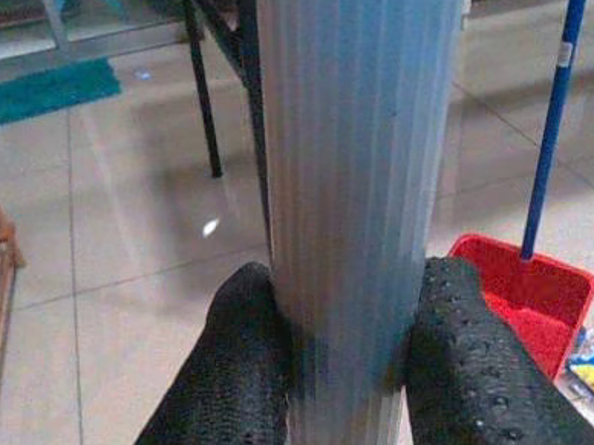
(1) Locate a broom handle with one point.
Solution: column 564, row 68
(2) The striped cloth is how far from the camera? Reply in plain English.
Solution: I can't see the striped cloth here.
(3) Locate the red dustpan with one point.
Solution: column 527, row 298
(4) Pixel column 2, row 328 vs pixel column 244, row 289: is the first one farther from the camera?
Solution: Yes
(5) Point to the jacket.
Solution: I don't see any jacket in this image.
